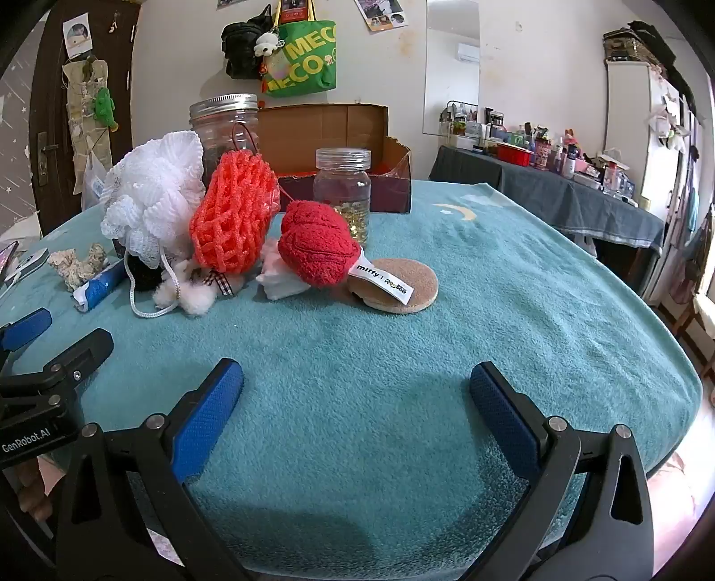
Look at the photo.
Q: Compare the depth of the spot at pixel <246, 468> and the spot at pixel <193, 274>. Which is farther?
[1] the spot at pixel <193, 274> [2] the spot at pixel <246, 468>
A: [1]
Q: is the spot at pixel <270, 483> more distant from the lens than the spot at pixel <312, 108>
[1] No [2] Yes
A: [1]
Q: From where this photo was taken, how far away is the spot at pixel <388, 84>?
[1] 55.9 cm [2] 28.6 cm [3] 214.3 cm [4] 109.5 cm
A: [4]
